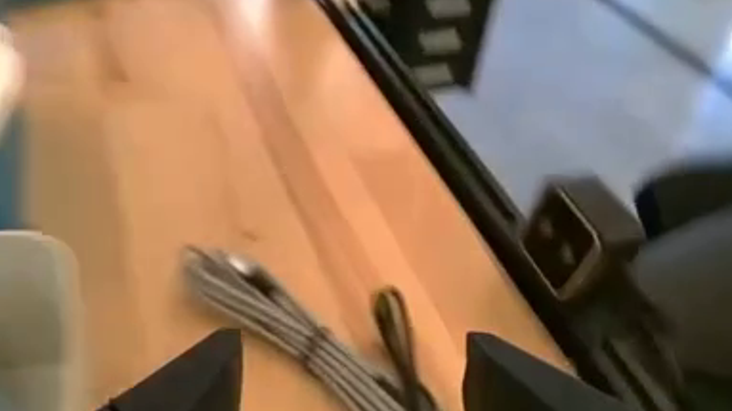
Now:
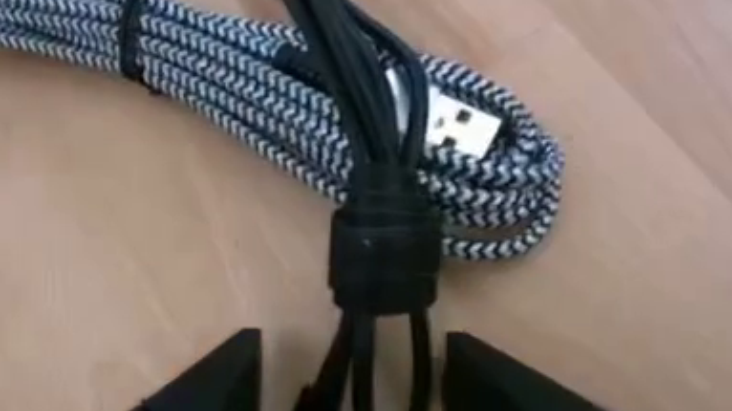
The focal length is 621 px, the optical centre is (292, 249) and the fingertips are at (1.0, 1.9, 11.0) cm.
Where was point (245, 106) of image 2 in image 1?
[356, 393]
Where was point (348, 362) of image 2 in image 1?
out of view
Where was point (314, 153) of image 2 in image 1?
out of view
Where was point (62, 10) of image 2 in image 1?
[284, 323]
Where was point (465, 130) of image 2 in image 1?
out of view
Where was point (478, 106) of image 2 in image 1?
out of view
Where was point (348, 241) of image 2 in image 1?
out of view
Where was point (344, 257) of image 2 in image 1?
out of view
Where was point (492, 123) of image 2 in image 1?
out of view
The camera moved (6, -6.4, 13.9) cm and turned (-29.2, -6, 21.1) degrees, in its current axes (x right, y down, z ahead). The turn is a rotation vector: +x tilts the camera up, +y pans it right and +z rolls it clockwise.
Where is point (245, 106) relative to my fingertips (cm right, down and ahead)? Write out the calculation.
In image 1: (356, 393)
Lens distortion: small
Corrected for the turn = (356, 393) rotated by (29.2, 6, -21.1) degrees = (414, 28)
Shift in x = 414 - 245 = 169 px
Pixels from centre = 414 - 292 = 122 px
Depth = (focal length · move right - pixels from centre · move ahead) / shift = (621 · 6 - 122 · 13.9) / 169 = (3726 - 1695.8) / 169 = 2030.2 / 169 = 12.0 cm
Right of the camera = (x - centre x) · depth / focal length = (245 - 292) · 12.0 / 621 = -0.9 cm
Down from the camera = (y - centre y) · depth / focal length = (106 - 249) · 12.0 / 621 = -2.8 cm
Offset = (right, down, depth) - fingertips = (-0.9, -2.8, 12.0) - (1.0, 1.9, 11.0) = (-1.9, -4.7, 1.0) cm
Is that point where the fingertips would close? no
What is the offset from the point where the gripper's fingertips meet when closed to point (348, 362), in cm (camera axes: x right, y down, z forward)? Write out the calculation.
In image 1: out of view, so can't triangulate
Depth ≈ 10.4 cm
Right of the camera = (x - centre x) · depth / focal length = (348 - 292) · 10.4 / 621 = 0.9 cm
Down from the camera = (y - centre y) · depth / focal length = (362 - 249) · 10.4 / 621 = 1.9 cm
Offset = (right, down, depth) - fingertips = (0.9, 1.9, 10.4) - (1.0, 1.9, 11.0) = (-0.1, 0.0, -0.6) cm
Is that point where the fingertips would close? yes
